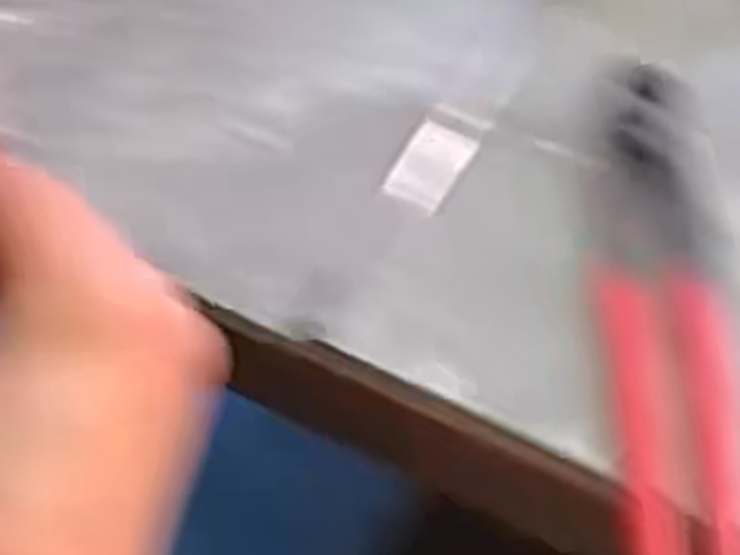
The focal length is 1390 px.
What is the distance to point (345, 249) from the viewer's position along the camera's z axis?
463mm

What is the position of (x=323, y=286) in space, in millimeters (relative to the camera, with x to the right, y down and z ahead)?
(-15, 3, 447)

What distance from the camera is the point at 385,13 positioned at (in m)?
0.530

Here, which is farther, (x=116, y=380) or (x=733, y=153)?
(x=733, y=153)

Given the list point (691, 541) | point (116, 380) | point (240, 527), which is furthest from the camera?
point (240, 527)

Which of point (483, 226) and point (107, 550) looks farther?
point (483, 226)

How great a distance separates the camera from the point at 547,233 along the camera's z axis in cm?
46.9

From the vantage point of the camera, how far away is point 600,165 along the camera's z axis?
1.593 feet

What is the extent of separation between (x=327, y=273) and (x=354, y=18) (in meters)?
0.121

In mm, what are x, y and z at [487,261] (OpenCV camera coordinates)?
(39, -5, 462)

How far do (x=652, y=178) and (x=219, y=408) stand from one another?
0.635m

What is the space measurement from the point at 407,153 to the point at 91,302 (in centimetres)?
21.1

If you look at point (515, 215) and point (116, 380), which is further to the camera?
point (515, 215)

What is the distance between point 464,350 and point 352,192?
7.6 centimetres

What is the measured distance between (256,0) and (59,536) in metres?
0.298

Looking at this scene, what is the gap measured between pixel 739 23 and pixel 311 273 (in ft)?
0.676

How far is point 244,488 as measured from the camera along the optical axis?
1.089m

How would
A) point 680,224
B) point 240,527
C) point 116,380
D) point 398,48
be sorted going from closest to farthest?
point 116,380, point 680,224, point 398,48, point 240,527

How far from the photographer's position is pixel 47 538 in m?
0.275

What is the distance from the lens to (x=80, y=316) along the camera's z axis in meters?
0.293

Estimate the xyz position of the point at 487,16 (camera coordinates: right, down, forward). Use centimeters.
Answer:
(4.5, -10.0, 53.3)

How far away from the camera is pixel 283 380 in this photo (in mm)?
459

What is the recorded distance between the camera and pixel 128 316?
292 millimetres
